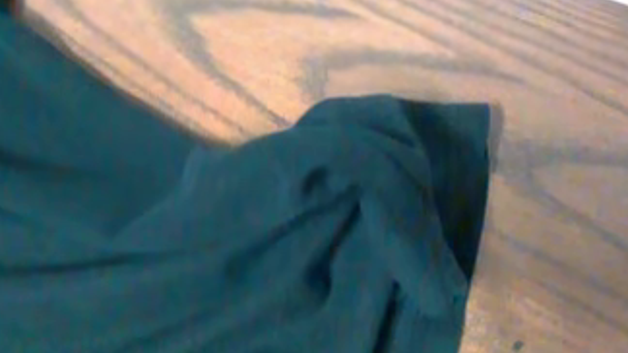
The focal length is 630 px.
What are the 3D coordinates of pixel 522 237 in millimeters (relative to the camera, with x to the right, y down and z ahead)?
(92, 27, 288)

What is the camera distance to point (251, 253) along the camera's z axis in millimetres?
287

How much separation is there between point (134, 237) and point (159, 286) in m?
0.028

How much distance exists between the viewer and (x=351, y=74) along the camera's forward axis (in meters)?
0.328

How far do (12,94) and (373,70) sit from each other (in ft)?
0.650

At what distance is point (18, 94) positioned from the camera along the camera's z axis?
0.338 meters

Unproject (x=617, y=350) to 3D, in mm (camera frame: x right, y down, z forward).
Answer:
(124, 71, 267)

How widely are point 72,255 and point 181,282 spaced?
5.8cm

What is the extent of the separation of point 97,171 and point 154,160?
0.030 metres

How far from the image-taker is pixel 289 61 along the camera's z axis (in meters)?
0.334

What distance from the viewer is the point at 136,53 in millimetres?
345

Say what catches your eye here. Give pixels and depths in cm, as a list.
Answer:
- sleeve (411, 181): 24.1 cm

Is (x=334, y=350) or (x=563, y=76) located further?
(x=563, y=76)

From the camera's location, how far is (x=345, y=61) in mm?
331

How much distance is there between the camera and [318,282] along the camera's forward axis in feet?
0.917

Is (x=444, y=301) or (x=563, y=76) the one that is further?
(x=563, y=76)

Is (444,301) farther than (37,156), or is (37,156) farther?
(37,156)

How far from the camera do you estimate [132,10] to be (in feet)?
1.172
